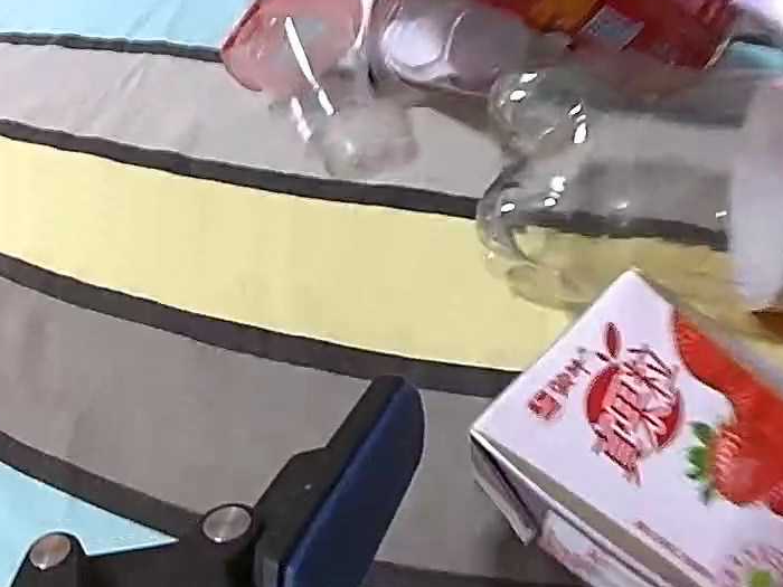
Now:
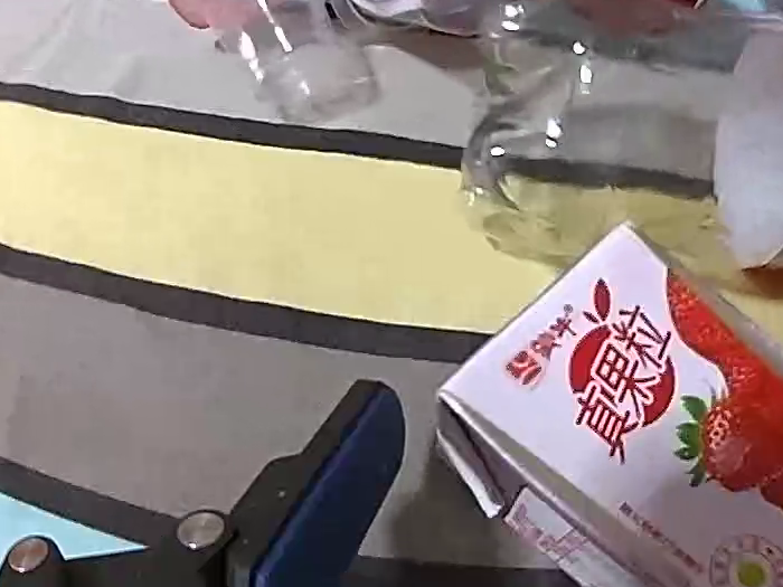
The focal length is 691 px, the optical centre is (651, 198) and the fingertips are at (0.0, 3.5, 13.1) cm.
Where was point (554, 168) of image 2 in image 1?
[577, 220]
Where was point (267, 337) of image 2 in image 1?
[306, 367]
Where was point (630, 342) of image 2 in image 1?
[640, 377]
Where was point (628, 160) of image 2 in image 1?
[642, 212]
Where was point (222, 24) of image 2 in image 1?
[273, 87]
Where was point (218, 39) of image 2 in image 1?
[270, 102]
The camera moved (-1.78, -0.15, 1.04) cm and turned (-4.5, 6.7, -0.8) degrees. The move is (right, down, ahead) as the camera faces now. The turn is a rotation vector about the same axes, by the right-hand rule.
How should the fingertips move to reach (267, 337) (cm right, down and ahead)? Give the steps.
Match in image 1: (306, 367)
Lens distortion: significant, but it mostly cancels in the depth
Without the rotation = (306, 367) rotated by (4.5, -6.7, 0.8) degrees = (203, 314)
Disparity in x = 203 - 267 = -64 px
Pixels from centre = 203 - 651 = -448 px
Depth = (focal length * move right - pixels from centre * move ahead) / disparity = (691 * (-1.78) - (-448) * 1.04) / (-64) = (-1229.98 - (-465.92)) / (-64) = -764.06 / (-64) = 11.9 cm
Right of the camera: about -7.6 cm
Down from the camera: about 2.7 cm
From the fingertips = (right, down, depth) - fingertips = (-7.6, 2.7, 11.9) - (0.0, 3.5, 13.1) = (-7.6, -0.8, -1.2) cm
Between the fingers? no
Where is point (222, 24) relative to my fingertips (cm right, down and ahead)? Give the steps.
Match in image 1: (273, 87)
Lens distortion: too large to triangulate
Depth: about 14.4 cm
Right of the camera: about -10.7 cm
Down from the camera: about -4.4 cm
From the fingertips = (right, down, depth) - fingertips = (-10.7, -4.4, 14.4) - (0.0, 3.5, 13.1) = (-10.7, -7.9, 1.3) cm
Between the fingers? no
